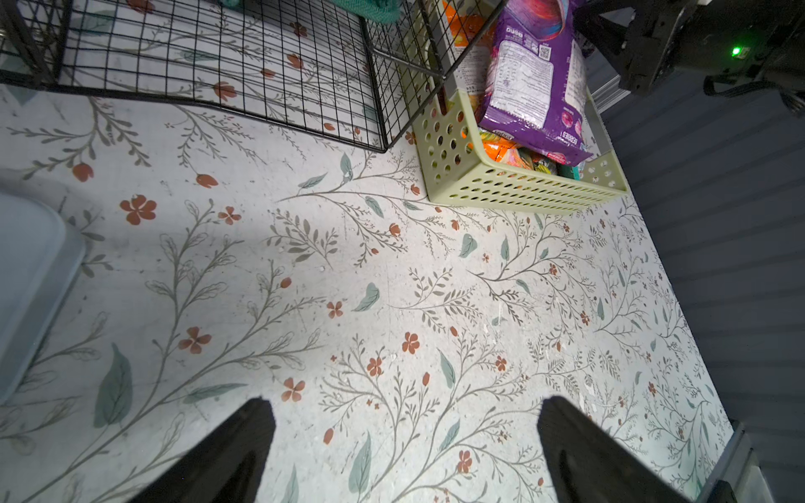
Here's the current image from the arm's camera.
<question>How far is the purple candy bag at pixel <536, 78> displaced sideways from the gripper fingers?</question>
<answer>It's 13.1 cm to the right.</answer>
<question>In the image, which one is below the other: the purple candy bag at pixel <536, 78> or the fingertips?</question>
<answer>The fingertips appear below the purple candy bag at pixel <536, 78> in the image.</answer>
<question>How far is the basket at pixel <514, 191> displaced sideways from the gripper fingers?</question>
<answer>It's 11.8 cm to the right.</answer>
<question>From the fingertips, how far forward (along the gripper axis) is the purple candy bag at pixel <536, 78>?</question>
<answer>25.4 cm forward.</answer>
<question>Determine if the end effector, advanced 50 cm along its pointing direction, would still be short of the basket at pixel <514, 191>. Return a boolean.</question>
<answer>False</answer>
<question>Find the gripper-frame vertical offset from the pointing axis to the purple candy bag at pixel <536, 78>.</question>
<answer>It's 10.5 cm up.</answer>
